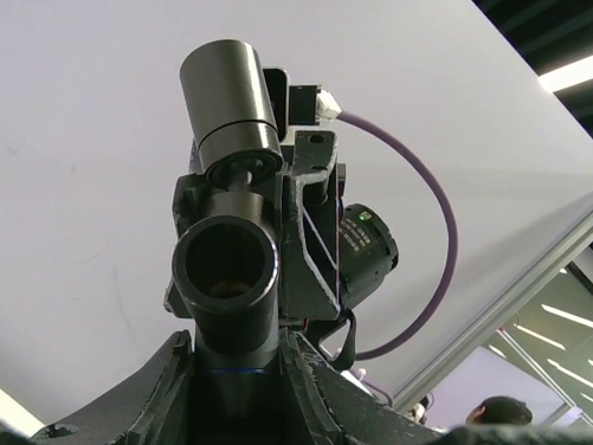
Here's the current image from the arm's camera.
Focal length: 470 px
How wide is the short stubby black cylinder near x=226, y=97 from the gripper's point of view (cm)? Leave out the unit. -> 2.6
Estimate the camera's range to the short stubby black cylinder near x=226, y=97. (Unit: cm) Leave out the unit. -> 14.0
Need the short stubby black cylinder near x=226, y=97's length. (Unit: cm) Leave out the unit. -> 4.2
